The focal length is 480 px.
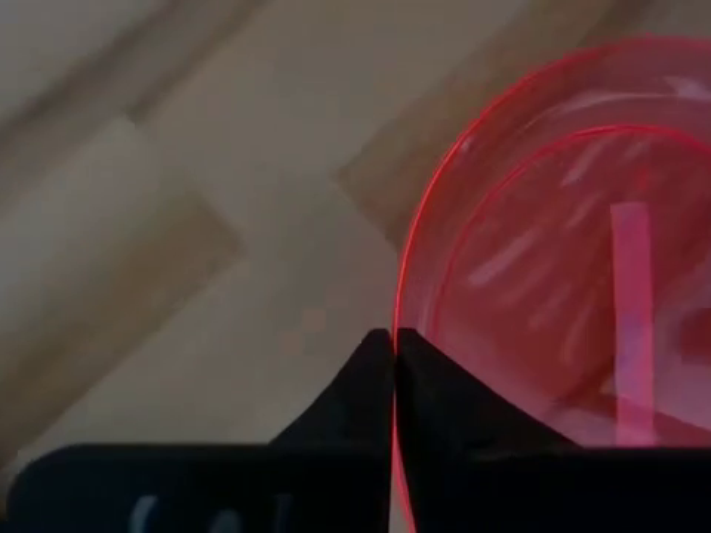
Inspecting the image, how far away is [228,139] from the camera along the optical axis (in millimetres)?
126

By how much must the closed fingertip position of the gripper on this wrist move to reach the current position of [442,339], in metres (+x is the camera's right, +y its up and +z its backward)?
(0.015, -0.001, -0.028)

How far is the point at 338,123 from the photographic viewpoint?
0.128 metres

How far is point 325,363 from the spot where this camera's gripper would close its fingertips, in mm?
32

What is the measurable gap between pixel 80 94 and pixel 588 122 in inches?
5.40

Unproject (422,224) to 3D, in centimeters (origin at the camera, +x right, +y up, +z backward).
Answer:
(1.9, 1.2, -13.4)

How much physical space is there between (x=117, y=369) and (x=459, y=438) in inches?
4.07

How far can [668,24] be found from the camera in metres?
0.135

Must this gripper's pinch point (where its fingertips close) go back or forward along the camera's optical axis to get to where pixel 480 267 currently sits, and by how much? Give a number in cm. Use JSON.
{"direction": "forward", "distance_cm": 2.8}

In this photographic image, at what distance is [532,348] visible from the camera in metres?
0.139

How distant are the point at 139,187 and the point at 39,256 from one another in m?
0.032

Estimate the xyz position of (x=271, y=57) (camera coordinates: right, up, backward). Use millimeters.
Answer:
(-22, 54, -125)

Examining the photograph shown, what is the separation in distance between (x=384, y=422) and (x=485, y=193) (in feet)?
0.291

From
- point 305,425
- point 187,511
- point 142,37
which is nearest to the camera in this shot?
point 187,511

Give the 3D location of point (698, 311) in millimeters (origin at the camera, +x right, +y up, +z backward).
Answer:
(102, -13, -142)

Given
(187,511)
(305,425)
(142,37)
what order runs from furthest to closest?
1. (142,37)
2. (305,425)
3. (187,511)

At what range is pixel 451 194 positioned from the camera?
0.440 feet

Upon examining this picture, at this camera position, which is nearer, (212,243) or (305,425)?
(305,425)

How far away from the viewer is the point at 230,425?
13.3 cm

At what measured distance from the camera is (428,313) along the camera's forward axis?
0.447 feet

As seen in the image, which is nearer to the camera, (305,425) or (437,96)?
(305,425)

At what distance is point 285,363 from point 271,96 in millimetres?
72

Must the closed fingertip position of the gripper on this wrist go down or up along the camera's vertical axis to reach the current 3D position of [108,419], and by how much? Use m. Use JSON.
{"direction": "down", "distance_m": 0.022}

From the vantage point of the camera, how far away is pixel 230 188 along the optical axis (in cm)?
12.7

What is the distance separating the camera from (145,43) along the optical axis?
4.77 inches

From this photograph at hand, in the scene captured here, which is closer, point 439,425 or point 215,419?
point 439,425

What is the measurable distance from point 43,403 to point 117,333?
0.028 m
